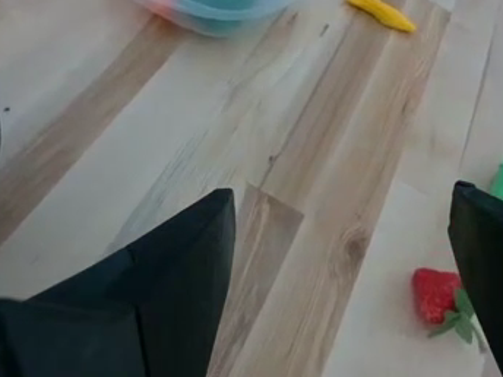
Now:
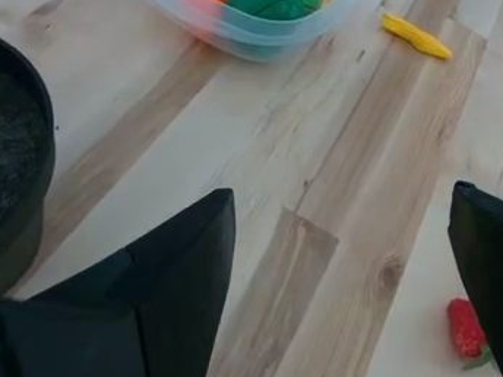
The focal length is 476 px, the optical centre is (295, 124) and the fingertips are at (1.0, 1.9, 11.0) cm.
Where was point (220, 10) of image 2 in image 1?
out of view
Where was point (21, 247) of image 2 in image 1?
out of view
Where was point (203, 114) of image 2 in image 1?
[164, 91]
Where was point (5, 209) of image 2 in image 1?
out of view
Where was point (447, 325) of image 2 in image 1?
[412, 294]
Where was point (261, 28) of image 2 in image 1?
[220, 2]
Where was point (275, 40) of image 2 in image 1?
[235, 14]
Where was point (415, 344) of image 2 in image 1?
[381, 313]
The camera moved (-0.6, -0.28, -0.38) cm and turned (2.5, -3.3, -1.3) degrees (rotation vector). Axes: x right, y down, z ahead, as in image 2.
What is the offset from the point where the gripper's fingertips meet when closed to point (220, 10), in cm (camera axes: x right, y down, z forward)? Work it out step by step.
Match in image 1: out of view, so can't triangulate
Depth ~ 31.8 cm
Right of the camera = (x - centre x) * depth / focal length = (220 - 295) * 31.8 / 476 = -5.0 cm
Down from the camera = (y - centre y) * depth / focal length = (10 - 124) * 31.8 / 476 = -7.6 cm
From the fingertips = (right, down, depth) - fingertips = (-5.0, -7.6, 31.8) - (1.0, 1.9, 11.0) = (-6.0, -9.5, 20.8) cm
Between the fingers? no
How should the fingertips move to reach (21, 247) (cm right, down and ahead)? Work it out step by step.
Match in image 1: out of view, so can't triangulate
Depth ~ 20.9 cm
Right of the camera ~ -12.2 cm
Down from the camera ~ 5.5 cm
From the fingertips = (right, down, depth) - fingertips = (-12.2, 5.5, 20.9) - (1.0, 1.9, 11.0) = (-13.2, 3.6, 9.9) cm
Between the fingers? no
